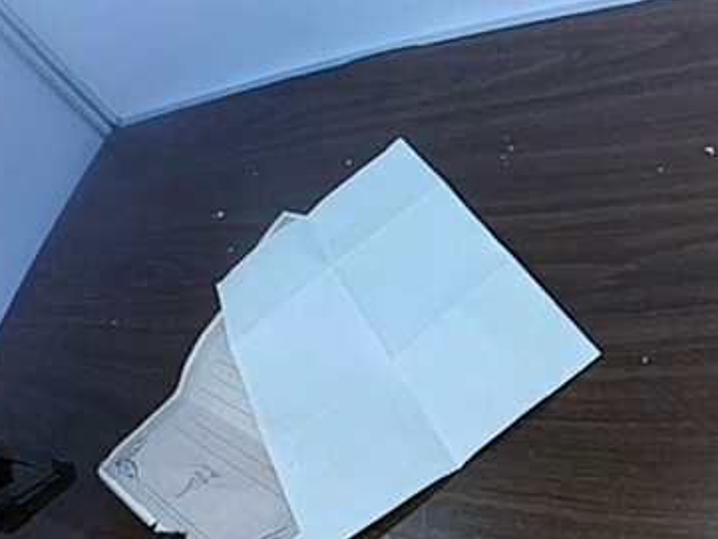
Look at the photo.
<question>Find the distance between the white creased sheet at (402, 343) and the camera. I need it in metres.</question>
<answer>Approximately 0.396 metres.</answer>
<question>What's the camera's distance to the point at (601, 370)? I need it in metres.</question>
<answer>Maybe 0.319 metres.</answer>
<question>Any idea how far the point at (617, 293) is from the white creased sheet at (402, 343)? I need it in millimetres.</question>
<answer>Estimated: 128 millimetres.</answer>
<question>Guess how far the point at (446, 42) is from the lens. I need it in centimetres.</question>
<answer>I'd estimate 55.9 centimetres.</answer>
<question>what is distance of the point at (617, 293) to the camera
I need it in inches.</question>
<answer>It's roughly 13.3 inches from the lens.</answer>
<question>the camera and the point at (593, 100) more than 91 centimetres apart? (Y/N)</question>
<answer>N</answer>
